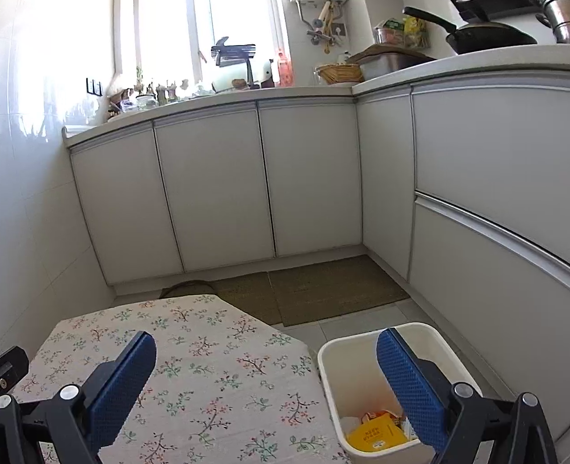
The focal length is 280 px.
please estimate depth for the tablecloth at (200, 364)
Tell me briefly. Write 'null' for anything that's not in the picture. Looks like 40.3 cm.
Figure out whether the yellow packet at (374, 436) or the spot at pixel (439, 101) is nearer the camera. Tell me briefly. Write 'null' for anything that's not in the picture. The yellow packet at (374, 436) is nearer.
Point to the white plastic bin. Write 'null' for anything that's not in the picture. (442, 342)
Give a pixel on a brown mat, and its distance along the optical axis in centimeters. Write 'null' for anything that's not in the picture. (316, 287), 106.6 cm
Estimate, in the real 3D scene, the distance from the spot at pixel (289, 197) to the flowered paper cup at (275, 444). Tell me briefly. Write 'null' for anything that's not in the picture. null
